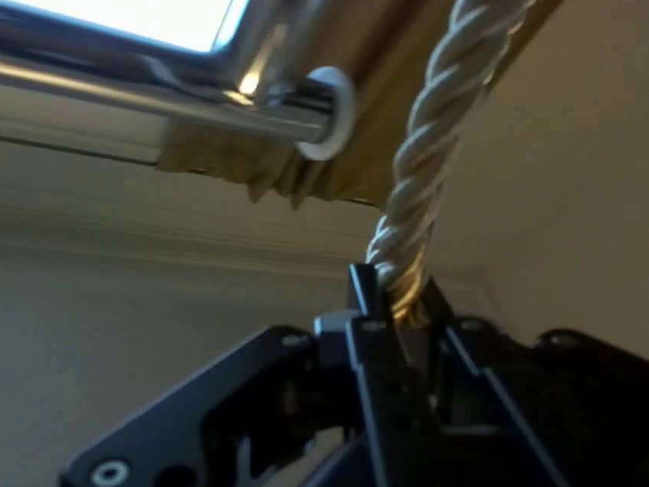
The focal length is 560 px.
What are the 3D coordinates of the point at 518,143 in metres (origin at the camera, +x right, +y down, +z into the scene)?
(0.545, -0.284, 1.617)

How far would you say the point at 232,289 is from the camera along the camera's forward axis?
5.081 ft

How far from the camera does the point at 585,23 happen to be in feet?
4.477

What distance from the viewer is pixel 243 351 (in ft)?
0.370

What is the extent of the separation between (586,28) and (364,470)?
1532 millimetres

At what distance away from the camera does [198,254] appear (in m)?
1.549

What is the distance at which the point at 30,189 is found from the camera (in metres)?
1.284

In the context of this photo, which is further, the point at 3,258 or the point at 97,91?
the point at 3,258

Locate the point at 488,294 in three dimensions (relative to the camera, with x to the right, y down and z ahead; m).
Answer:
(0.595, 0.187, 2.085)

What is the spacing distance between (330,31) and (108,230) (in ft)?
2.606

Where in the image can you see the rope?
[445, 112]

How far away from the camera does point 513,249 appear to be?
1.973 meters

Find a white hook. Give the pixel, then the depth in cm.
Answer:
[345,112], 21.0 cm

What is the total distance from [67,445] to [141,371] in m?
0.226

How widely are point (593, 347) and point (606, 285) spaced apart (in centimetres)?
172.3

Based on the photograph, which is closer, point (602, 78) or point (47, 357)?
point (47, 357)

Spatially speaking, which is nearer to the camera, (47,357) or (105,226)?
(47,357)

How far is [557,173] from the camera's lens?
174.8 centimetres

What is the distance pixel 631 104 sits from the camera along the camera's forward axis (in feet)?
5.052
